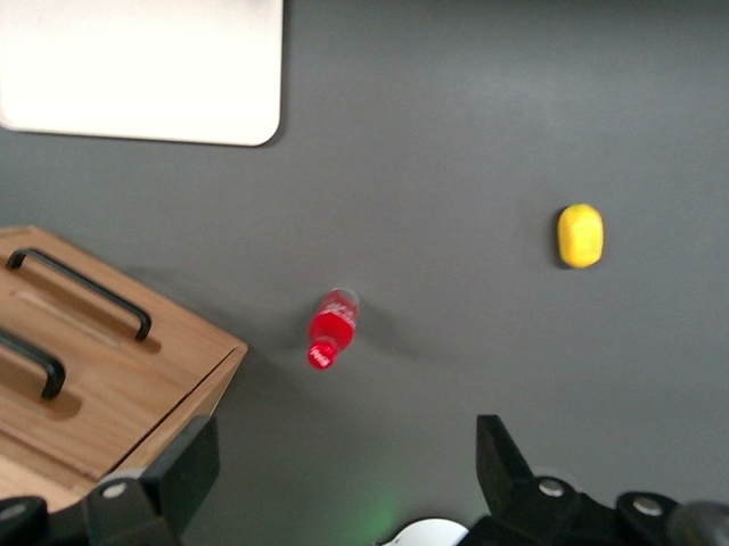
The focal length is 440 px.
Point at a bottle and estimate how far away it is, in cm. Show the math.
Pixel: (333, 324)
Opposite edges: (312, 319), (351, 338)
Span in the image = sqrt((351 - 312)^2 + (338 - 319)^2) = 43 px
Physical span ≈ 4.9 cm
Depth = focal length * physical span / span in the image = 440 * 4.9 / 43 = 50.1 cm
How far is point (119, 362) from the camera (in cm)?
44.1
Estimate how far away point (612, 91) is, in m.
0.55
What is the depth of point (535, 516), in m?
0.09
